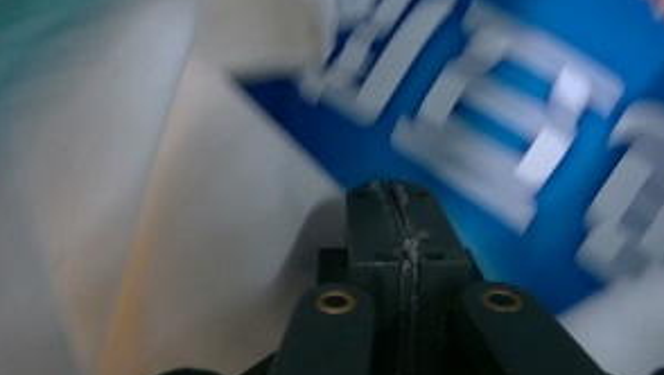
In this image, the depth of the blue packet at <545, 86> is roughly 10.6 cm.
The camera is separated from pixel <400, 39> by 11.4 cm.
The actual distance between pixel <538, 177> and pixel <391, 371> is close to 5.4 cm.
